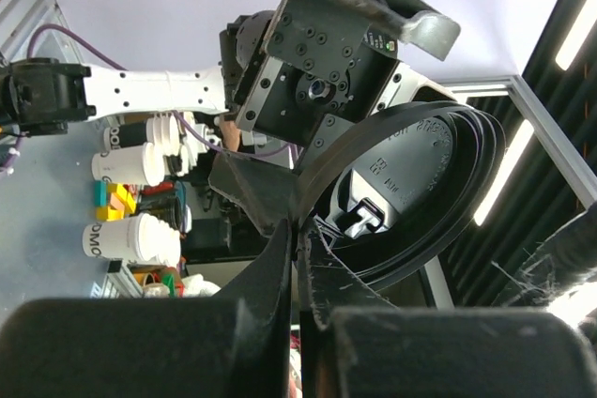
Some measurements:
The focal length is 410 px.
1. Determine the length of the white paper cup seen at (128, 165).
6 in
